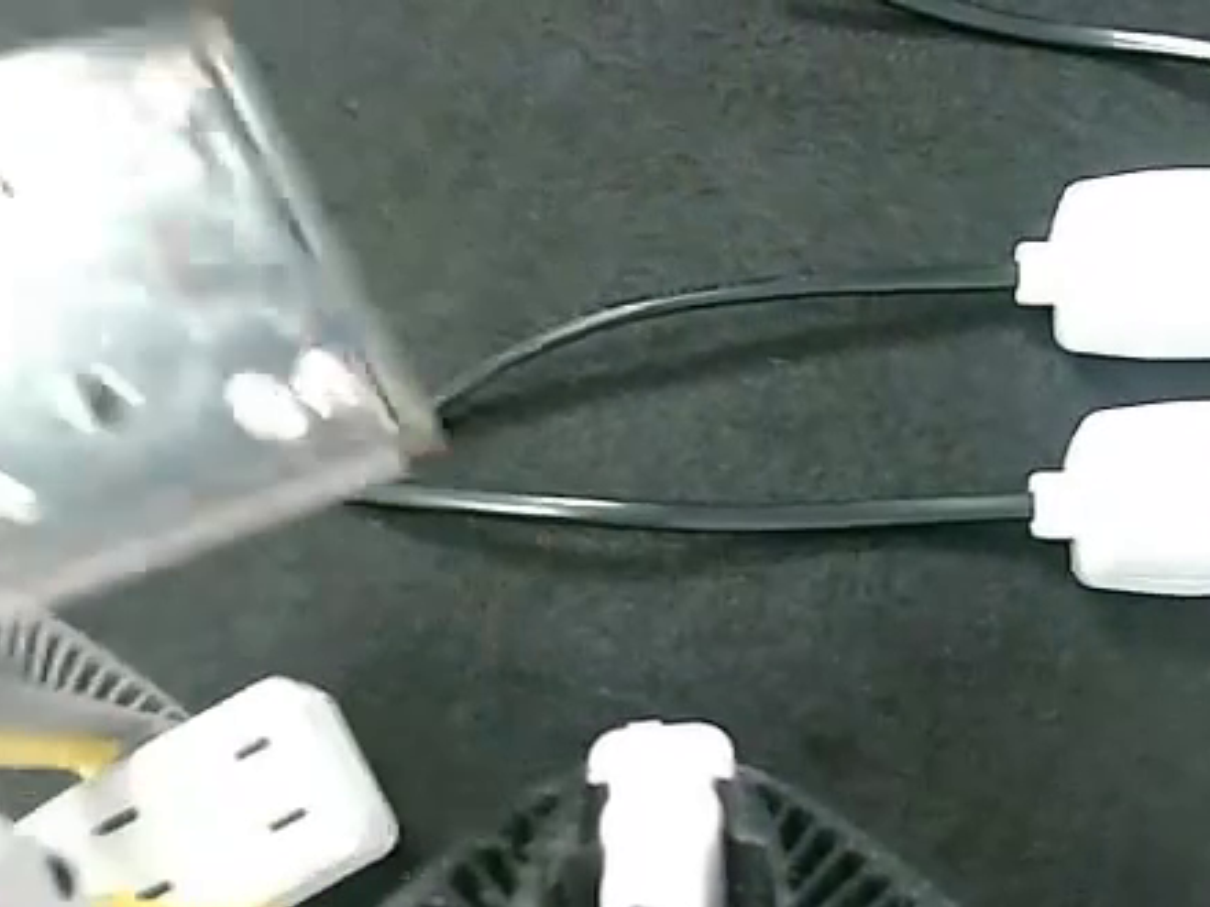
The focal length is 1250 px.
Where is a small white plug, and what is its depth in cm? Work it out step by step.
Position in the image: (661, 770)
Opposite edges: (604, 845), (722, 834)
Size in the image = √((722 - 604)² + (845 - 834)²) = 119 px
True size ≈ 1.2 cm
Depth = focal length · true size / size in the image = 1250 · 1.2 / 119 = 12.6 cm
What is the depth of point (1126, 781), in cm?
20.7
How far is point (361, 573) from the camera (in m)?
0.223
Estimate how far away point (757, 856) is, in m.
0.120
